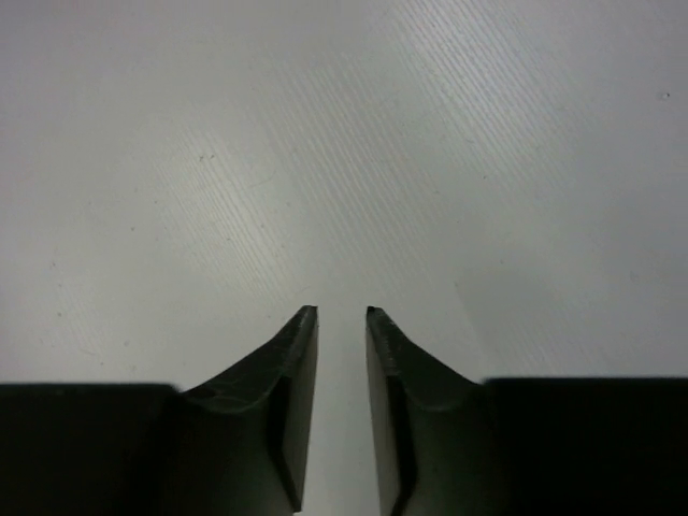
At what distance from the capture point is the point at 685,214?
194 mm

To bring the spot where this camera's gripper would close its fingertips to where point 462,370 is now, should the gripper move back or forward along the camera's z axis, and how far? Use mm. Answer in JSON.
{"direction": "forward", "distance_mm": 76}

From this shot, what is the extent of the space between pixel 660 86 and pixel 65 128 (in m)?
0.352

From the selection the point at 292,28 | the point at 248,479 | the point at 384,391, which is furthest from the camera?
the point at 292,28

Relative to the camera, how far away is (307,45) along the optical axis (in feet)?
0.785

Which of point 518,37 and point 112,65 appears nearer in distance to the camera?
point 518,37

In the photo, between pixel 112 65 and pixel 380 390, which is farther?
pixel 112 65

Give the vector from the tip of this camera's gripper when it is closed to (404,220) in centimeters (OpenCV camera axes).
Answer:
(3.5, -4.0, 8.0)

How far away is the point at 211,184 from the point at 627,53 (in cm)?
22.9

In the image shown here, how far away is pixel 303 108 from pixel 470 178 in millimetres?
102

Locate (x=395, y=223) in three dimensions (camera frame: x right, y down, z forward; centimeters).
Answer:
(3.0, -1.8, 23.1)

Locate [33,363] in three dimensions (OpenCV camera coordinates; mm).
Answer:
(-226, 79, 309)

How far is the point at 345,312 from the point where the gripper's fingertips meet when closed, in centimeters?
9.3

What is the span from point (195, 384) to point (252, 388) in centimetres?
21.5

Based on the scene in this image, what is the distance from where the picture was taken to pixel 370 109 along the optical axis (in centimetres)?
23.2

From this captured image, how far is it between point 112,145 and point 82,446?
11.62 inches

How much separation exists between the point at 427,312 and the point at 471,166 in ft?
0.263

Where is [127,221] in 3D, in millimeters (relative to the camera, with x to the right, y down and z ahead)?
(-141, -23, 279)

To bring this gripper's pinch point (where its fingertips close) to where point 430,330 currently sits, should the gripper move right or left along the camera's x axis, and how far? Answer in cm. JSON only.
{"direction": "right", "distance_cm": 4.9}

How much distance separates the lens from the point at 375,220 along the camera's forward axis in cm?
23.4

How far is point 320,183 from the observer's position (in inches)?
9.49

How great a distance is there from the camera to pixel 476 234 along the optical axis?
220 millimetres

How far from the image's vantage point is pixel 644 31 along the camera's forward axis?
19.5cm

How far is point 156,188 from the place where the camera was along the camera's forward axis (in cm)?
27.2

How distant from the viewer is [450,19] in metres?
0.218

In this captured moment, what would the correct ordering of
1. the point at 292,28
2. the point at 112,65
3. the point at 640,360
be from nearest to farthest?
the point at 640,360 < the point at 292,28 < the point at 112,65

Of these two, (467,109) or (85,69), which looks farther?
(85,69)
